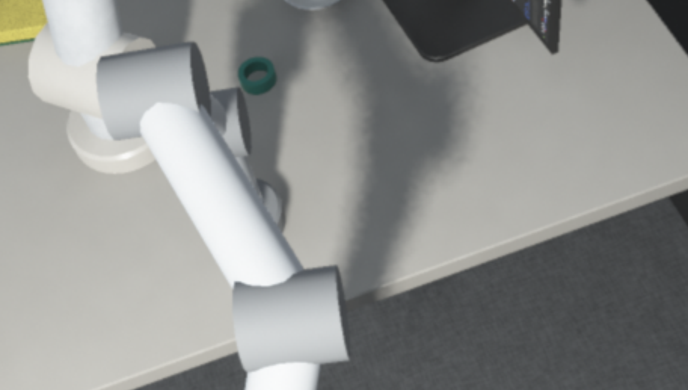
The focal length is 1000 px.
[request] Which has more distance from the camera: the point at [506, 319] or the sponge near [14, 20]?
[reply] the point at [506, 319]
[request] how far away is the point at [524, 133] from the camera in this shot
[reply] approximately 1.19m
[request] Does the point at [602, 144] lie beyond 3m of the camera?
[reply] no
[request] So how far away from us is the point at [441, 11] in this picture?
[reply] approximately 1.30m
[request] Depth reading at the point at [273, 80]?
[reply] approximately 1.27m
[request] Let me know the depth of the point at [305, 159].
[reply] approximately 1.21m
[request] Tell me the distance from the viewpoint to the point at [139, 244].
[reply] approximately 1.17m
